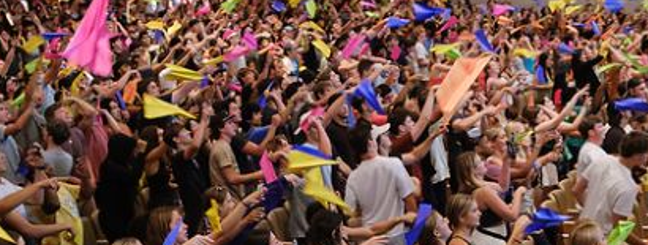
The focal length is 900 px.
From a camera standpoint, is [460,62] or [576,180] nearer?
[576,180]

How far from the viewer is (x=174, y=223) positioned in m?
4.79

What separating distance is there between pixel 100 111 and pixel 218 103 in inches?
38.3

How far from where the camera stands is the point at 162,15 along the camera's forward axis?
1457 cm

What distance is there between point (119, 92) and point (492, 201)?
166 inches

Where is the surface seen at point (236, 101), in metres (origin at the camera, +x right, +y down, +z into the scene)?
(-0.69, -0.16, 7.10)

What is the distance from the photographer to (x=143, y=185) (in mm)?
6841

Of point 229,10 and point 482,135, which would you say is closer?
point 482,135

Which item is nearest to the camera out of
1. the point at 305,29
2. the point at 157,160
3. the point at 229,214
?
the point at 229,214

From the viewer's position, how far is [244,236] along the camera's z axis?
5477 millimetres

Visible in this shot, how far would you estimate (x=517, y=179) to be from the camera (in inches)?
265

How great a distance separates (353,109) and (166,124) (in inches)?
71.0

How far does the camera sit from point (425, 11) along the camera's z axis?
14138 mm

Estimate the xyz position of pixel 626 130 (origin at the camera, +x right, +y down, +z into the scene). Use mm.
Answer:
(2482, 67, 7353)

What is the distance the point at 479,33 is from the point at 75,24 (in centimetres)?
559

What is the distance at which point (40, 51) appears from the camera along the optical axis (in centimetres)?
1042

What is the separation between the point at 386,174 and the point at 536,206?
4.51 feet

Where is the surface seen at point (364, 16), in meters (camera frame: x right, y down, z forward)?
(0.64, -1.68, 14.40)

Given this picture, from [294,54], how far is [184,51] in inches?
54.8

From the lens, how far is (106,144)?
713 centimetres

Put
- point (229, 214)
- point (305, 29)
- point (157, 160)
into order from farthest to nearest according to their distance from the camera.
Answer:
point (305, 29)
point (157, 160)
point (229, 214)

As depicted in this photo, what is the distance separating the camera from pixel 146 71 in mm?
9047

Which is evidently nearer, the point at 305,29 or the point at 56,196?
the point at 56,196
